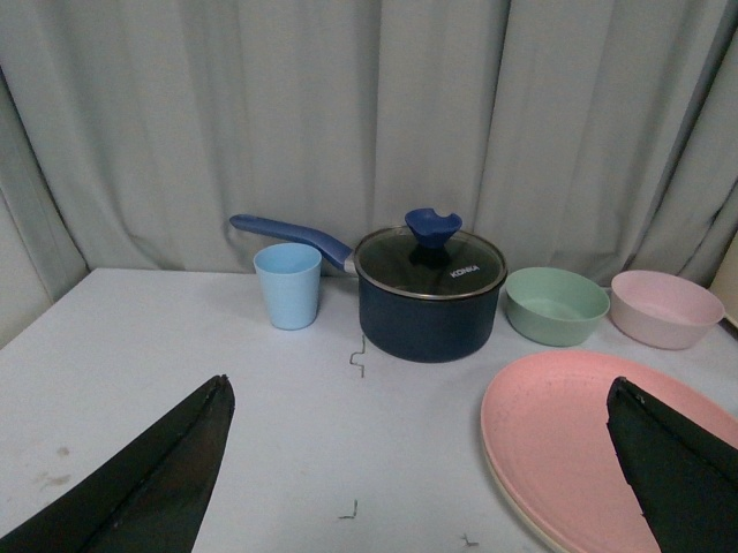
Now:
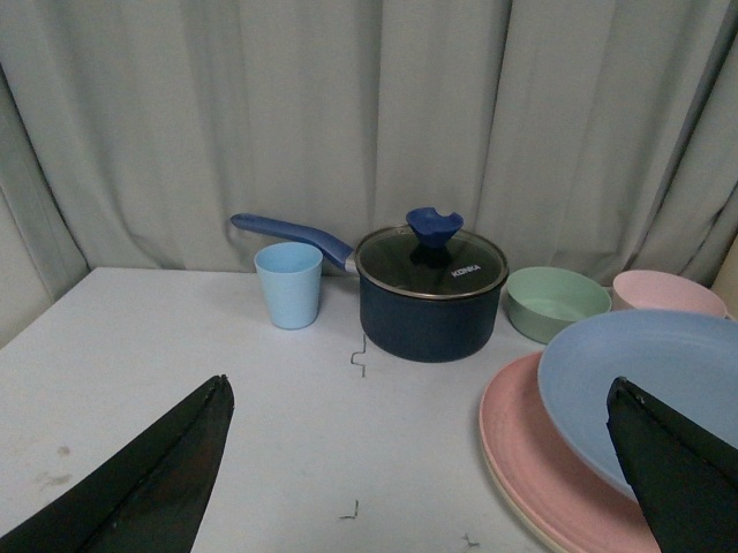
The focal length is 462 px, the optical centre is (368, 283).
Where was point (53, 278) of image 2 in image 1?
[53, 279]
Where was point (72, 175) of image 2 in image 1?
[71, 176]
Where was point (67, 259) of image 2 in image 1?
[67, 261]
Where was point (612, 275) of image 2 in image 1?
[611, 276]
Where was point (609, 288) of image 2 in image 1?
[607, 289]
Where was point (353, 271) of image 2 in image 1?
[352, 271]
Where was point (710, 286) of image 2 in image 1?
[709, 286]
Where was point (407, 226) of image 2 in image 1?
[406, 227]
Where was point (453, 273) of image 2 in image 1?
[452, 274]
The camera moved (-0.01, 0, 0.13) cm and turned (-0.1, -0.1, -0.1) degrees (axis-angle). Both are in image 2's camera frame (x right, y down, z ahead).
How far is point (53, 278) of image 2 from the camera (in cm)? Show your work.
Same point in image 1: (53, 279)
Lens distortion: small
With the camera's turn undone = (53, 279) rotated by (0.1, 0.1, 0.1) degrees = (54, 278)
Shift in x = 54 - 53 = 1 px, too small to triangulate
Estimated depth: about 59.0 cm
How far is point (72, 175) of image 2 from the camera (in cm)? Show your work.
Same point in image 1: (71, 176)
Lens distortion: small
With the camera's turn undone = (71, 176) rotated by (0.1, 0.1, 0.1) degrees = (72, 175)
Shift in x = 72 - 72 = 0 px, too small to triangulate
Estimated depth: about 56.1 cm
